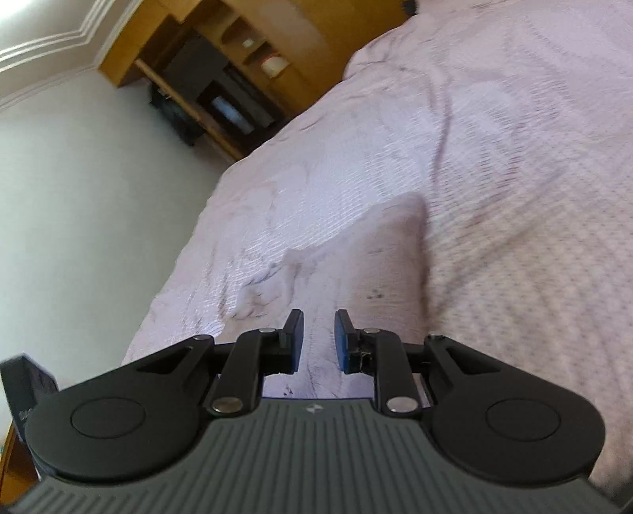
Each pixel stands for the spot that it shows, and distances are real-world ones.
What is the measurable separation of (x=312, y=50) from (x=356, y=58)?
1.511 metres

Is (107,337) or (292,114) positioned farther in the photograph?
(292,114)

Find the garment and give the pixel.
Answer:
[376, 257]

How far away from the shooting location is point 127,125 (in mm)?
2422

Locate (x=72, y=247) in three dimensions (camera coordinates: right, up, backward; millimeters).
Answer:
(-1655, 29, -1530)

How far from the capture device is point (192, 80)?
145.62 inches

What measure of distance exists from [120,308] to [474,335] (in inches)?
82.01

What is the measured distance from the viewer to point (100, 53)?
219.1 centimetres

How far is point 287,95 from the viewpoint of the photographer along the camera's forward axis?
2778 mm

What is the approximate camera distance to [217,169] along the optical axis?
334.5 cm

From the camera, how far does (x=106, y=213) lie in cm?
188.1

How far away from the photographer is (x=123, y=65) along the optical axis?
2.328 m

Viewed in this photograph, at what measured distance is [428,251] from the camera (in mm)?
294

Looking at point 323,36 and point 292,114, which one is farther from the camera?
point 292,114

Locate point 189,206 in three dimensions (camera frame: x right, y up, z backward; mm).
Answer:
(-1207, 438, -2674)

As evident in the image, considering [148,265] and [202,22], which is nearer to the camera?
[148,265]

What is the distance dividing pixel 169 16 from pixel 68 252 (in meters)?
2.570

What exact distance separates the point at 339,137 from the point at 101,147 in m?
2.471
